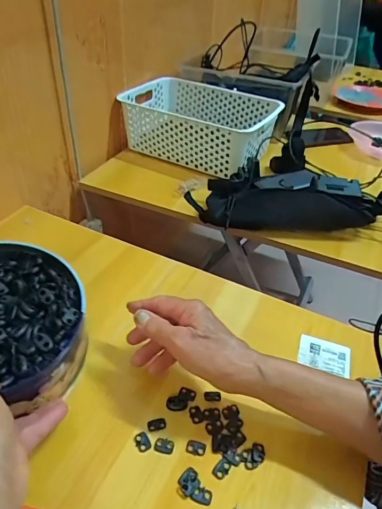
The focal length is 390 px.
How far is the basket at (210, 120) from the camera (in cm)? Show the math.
Endpoints: (116, 98), (272, 134)
True size ~ 35.0 cm
Size in pixels = sqrt((272 - 116)**2 + (134 - 98)**2) = 160 px
Depth = focal length * true size / size in pixels = 390 * 35.0 / 160 = 85.3 cm
